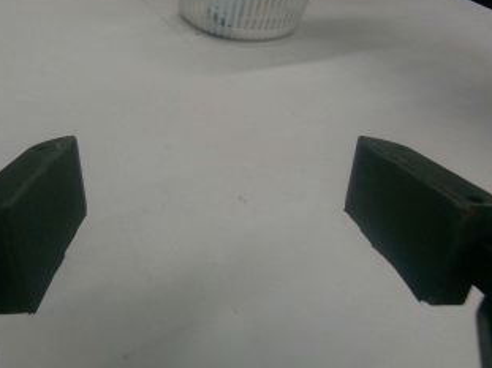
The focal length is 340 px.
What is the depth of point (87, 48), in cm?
27.3
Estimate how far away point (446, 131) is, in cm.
26.5
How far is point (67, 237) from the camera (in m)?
0.091
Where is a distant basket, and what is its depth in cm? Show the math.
Location: (244, 13)
Endpoints: (179, 15), (302, 15)
Apparent size = 302 − 179 = 123 px
True size ≈ 11.8 cm
Depth = focal length × true size ÷ apparent size = 340 × 11.8 ÷ 123 = 32.6 cm
